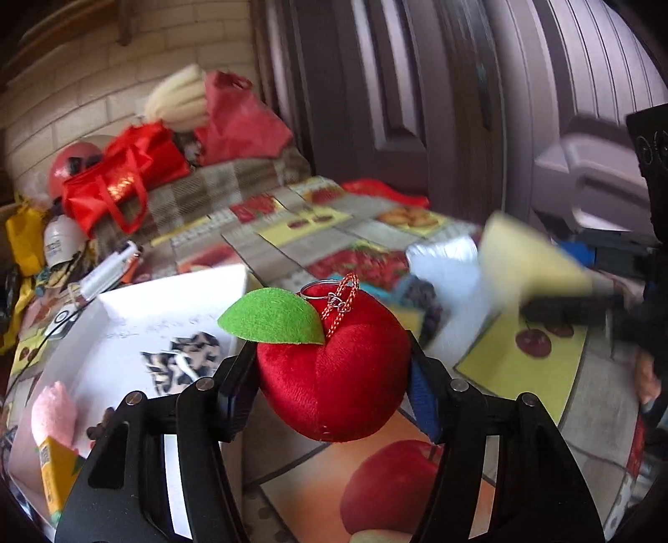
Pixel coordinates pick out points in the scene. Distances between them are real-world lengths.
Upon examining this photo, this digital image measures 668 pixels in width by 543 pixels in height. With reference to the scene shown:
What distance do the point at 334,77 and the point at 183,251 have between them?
0.790m

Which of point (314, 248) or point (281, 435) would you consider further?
point (314, 248)

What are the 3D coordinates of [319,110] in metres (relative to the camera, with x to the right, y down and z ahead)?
(-0.036, -0.564, 0.763)

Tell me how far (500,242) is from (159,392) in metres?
0.244

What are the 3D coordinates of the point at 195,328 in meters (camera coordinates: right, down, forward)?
(-0.145, 0.060, 0.246)

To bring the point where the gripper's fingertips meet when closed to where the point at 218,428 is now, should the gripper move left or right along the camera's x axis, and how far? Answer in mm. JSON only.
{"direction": "left", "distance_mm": 33}

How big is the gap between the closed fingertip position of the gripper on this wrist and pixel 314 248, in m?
0.257

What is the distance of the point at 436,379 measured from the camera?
79mm

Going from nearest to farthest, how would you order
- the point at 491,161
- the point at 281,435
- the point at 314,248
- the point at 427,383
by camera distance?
1. the point at 427,383
2. the point at 281,435
3. the point at 314,248
4. the point at 491,161

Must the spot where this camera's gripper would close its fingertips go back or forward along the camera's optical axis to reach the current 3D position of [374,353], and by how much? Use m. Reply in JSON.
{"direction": "back", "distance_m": 0.046}

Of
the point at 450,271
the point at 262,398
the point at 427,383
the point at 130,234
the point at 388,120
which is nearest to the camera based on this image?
the point at 427,383

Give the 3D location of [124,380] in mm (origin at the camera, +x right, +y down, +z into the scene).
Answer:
(-206, 107, 179)

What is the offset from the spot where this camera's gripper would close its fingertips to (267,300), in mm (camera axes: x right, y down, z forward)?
(-23, -25, -37)

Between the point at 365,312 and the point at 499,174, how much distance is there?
51.9 centimetres

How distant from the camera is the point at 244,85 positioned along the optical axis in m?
0.803

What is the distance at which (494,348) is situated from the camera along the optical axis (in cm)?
17.7

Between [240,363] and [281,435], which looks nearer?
[240,363]

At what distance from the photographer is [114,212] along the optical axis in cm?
49.5

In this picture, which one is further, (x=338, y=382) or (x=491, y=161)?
(x=491, y=161)

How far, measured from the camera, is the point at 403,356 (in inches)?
3.62

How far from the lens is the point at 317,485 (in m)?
0.113

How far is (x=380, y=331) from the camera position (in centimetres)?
9.2

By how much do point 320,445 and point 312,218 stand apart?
414mm

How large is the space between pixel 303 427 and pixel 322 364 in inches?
1.00

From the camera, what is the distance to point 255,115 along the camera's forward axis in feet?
2.165

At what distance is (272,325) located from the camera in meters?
0.087

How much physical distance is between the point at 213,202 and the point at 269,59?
62.5 cm
